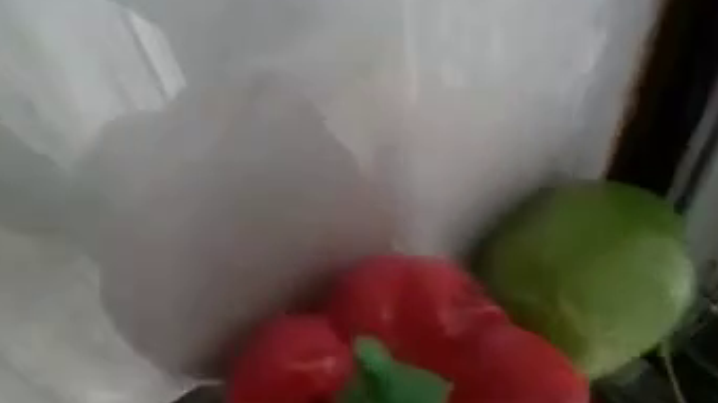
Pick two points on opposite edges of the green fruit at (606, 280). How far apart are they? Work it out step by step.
Real span ≈ 4.7 cm
Edge pixels: (533, 194), (660, 343)
Span in the image = √((660 − 533)² + (343 − 194)²) = 196 px
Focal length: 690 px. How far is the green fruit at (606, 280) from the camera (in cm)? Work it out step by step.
Depth = focal length × real span / span in the image = 690 × 4.7 / 196 = 16.5 cm
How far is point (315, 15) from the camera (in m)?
0.103
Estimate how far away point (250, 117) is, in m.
0.109
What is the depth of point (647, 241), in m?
0.157
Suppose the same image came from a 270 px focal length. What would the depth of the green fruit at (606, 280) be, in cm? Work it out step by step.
Depth = focal length × real span / span in the image = 270 × 4.7 / 196 = 6.5 cm
